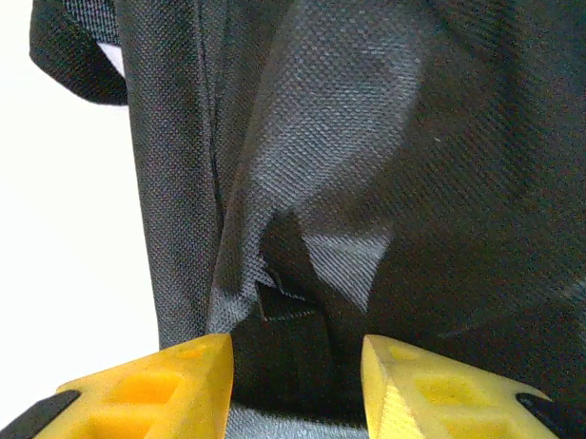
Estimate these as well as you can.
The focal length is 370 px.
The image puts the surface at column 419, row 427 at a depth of 0.06 meters.
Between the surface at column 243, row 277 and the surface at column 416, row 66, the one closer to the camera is the surface at column 416, row 66.
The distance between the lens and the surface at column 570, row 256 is 0.08 meters.
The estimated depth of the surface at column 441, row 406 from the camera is 0.06 meters.
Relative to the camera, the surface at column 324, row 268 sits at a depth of 0.09 meters.
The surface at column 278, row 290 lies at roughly 0.10 meters from the camera.
